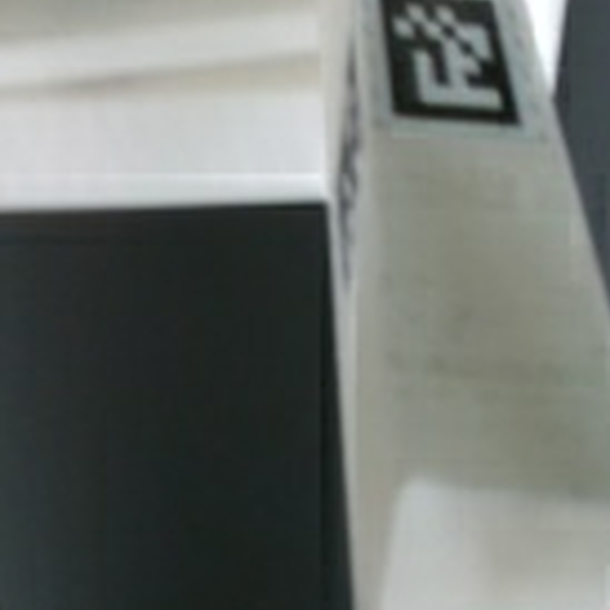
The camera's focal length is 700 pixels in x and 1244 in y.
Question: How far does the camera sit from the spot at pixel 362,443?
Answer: 10.5 cm

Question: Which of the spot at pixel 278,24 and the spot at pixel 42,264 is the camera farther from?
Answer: The spot at pixel 42,264

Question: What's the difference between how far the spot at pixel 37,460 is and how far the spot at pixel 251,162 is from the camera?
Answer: 8.5 cm

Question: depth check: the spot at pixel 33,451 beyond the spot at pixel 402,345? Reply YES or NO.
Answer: YES

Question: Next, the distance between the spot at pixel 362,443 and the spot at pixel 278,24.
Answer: 10.1 cm

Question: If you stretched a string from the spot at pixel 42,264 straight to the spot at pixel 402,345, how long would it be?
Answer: 19.4 cm

